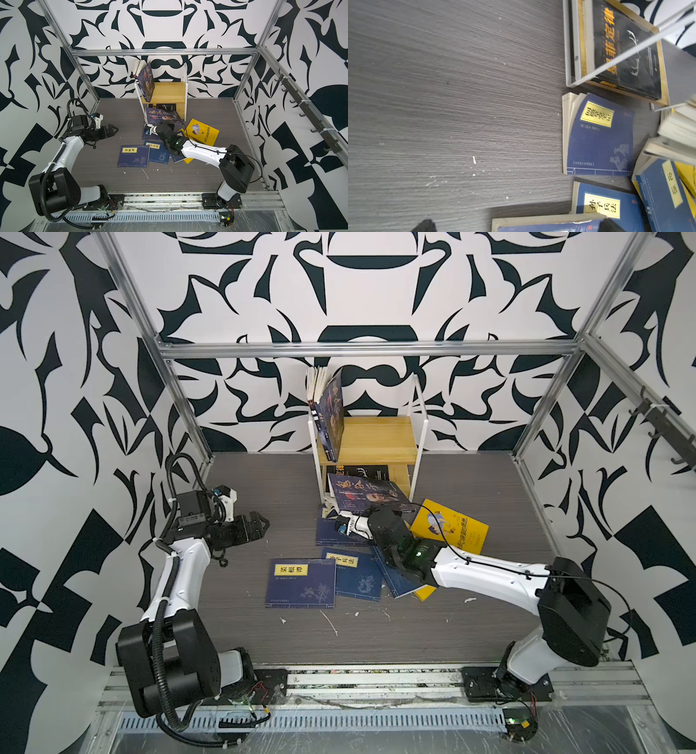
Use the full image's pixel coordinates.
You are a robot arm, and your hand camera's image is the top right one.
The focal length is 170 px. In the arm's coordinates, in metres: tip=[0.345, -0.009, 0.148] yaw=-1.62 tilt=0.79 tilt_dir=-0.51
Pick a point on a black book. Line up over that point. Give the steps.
Black book: pixel (620, 46)
Going straight down, the gripper lands at: (468, 199)
Offset right in the image ≈ 0.252 m
Offset up in the image ≈ 0.245 m
Image right, in the arm's axes = (cos(yaw), sin(yaw)) = (cos(-1.62), sin(-1.62)) = (-0.049, -0.999)
Image up, in the arm's axes = (-sin(yaw), cos(yaw)) = (0.999, -0.049)
Move = offset right × image right + offset up × image up = 0.252 × (-0.049, -0.999) + 0.245 × (0.999, -0.049) = (0.232, -0.264) m
New position = tip + move = (0.345, -0.009) + (0.232, -0.264) = (0.577, -0.273) m
Distance to move = √(0.232² + (-0.264)²) = 0.351 m
Lined up before the move (within 0.02 m)? 0.351 ≥ 0.02, so no
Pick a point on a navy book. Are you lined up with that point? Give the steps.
Navy book: pixel (598, 137)
Going straight down, the gripper lands at: (468, 199)
Offset right in the image ≈ 0.225 m
Offset up in the image ≈ 0.090 m
Image right, in the arm's axes = (cos(yaw), sin(yaw)) = (cos(-1.62), sin(-1.62)) = (-0.049, -0.999)
Image up, in the arm's axes = (-sin(yaw), cos(yaw)) = (0.999, -0.049)
Move = offset right × image right + offset up × image up = 0.225 × (-0.049, -0.999) + 0.090 × (0.999, -0.049) = (0.079, -0.229) m
New position = tip + move = (0.345, -0.009) + (0.079, -0.229) = (0.424, -0.238) m
Distance to move = √(0.079² + (-0.229)²) = 0.242 m
Lined up (within 0.02 m)? 0.242 ≥ 0.02, so no
